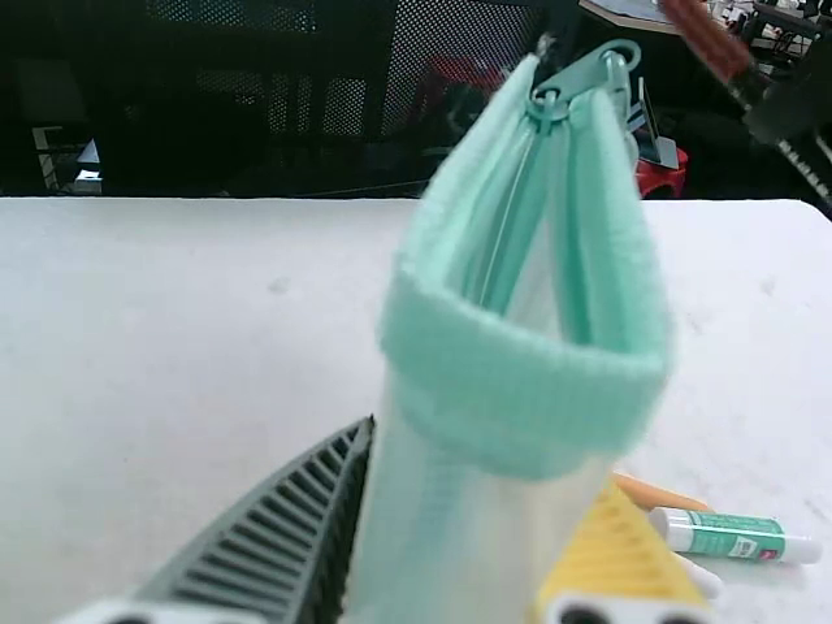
**Do you know how wide the green label is?
[a] 35 millimetres
[b] 19 millimetres**
b

**The white table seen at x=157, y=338 or the green label, farther from camera?
[a] the green label
[b] the white table**
b

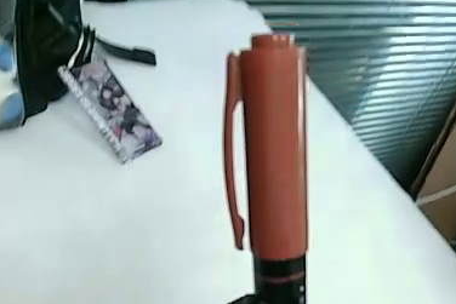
**The bag or the card, farther from camera?
[a] the bag
[b] the card**
b

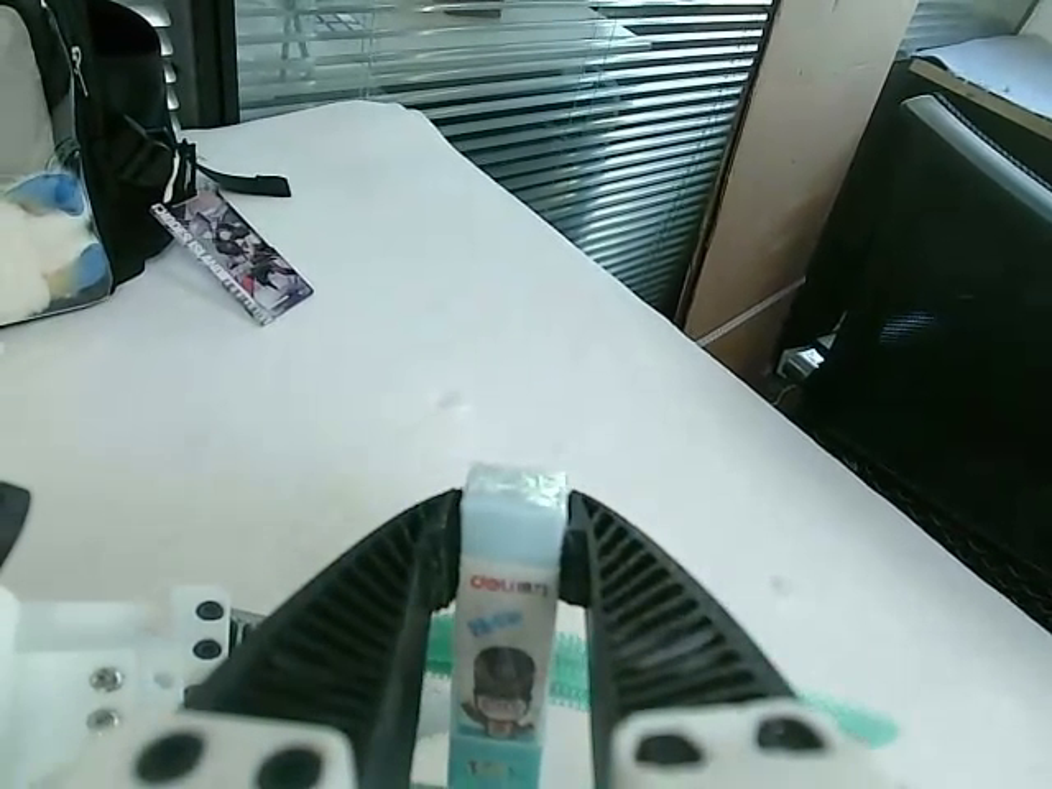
**The dark bag or the table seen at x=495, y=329, farther from camera?
[a] the dark bag
[b] the table**
b

